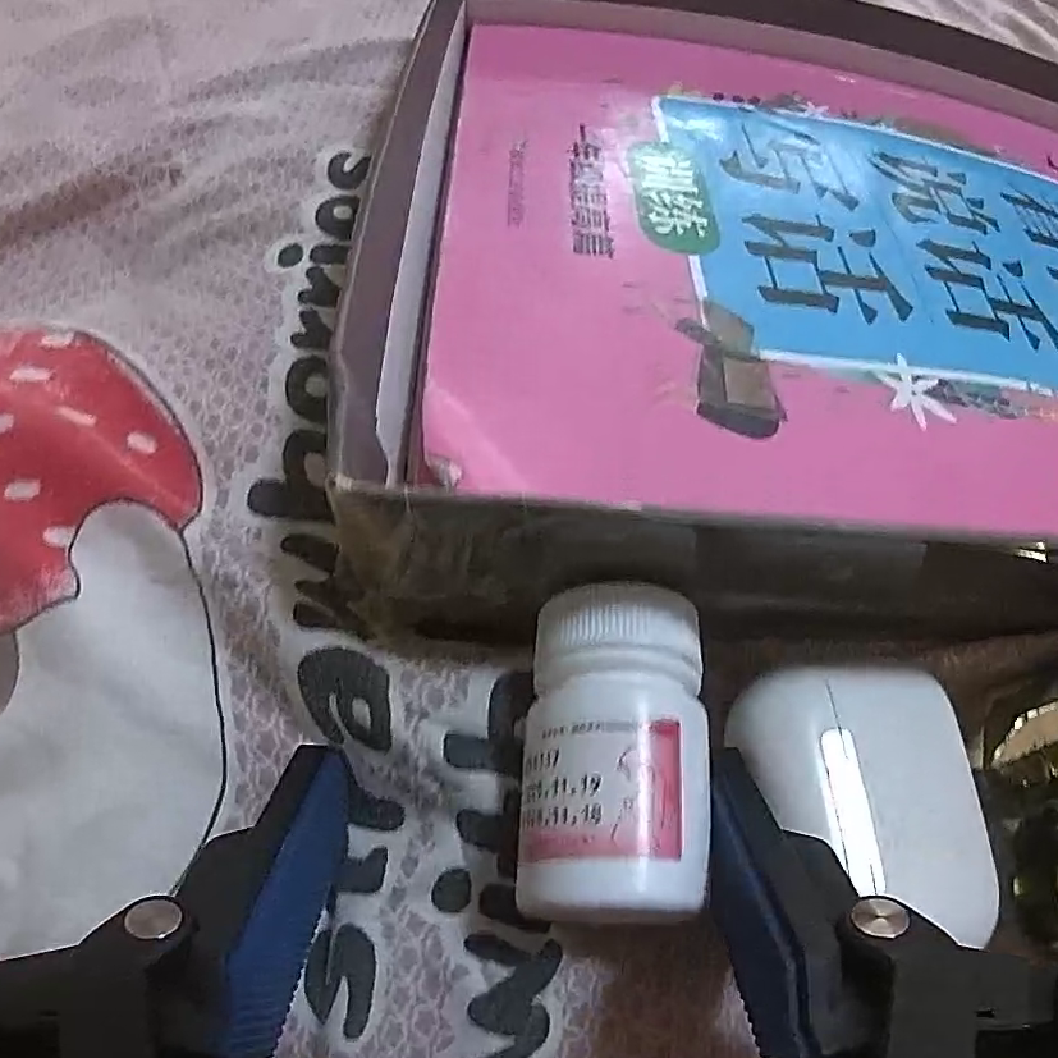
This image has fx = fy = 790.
Query: Suppose the white pill bottle at pixel (617, 759) is centered in the frame; which way should the camera turn to center the pink book instead, right or left?
Result: Right
Query: If the pink book started tipping sideways toward the white pill bottle at pixel (617, 759), which side of the pink book, left or right as the camera sees it, would need a brace?
Result: Left
Query: Printing this photo line by line beginning at the top, would the pink book start printing later than the white pill bottle at pixel (617, 759)?
Result: No
